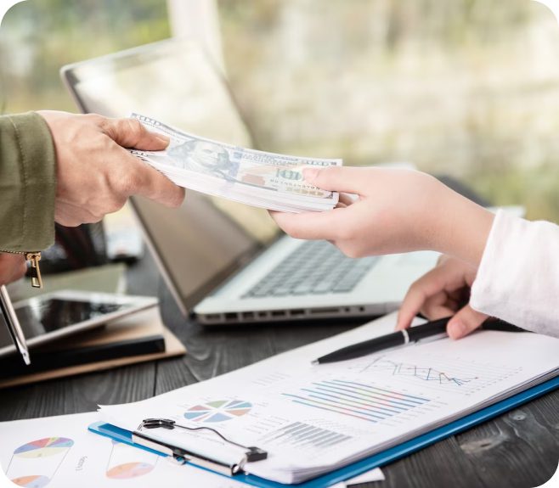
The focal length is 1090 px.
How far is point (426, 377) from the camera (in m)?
0.704
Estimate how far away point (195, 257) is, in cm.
92.1
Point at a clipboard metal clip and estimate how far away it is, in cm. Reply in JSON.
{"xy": [193, 456], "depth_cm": 62.1}
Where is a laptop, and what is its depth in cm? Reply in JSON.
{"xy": [222, 230], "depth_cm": 99.8}
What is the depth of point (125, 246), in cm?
119.4
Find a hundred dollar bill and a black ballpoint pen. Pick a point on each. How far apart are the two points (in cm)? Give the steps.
Hundred dollar bill: at (236, 166), depth ≈ 73.2 cm
Black ballpoint pen: at (406, 339), depth ≈ 76.4 cm
Difference across the image ≈ 16.7 cm
Depth difference = 76.4 - 73.2 = 3.2 cm
Total distance = sqrt(difference across the image^2 + depth difference^2) = sqrt(16.7^2 + 3.2^2) = 17.0 cm
